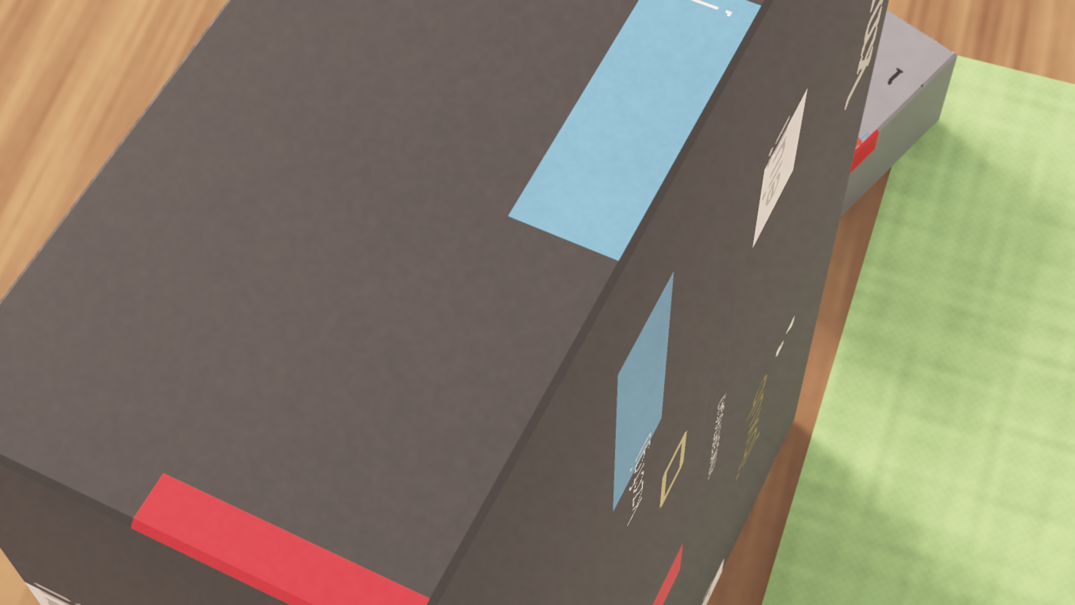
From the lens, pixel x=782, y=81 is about 24 cm away.
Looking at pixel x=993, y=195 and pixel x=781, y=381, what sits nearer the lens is pixel x=781, y=381.
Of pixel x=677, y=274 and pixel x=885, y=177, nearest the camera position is pixel x=677, y=274.
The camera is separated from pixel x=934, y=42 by 47 cm.
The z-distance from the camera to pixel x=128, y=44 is 51 cm.
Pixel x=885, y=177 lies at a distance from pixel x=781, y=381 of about 12 cm.
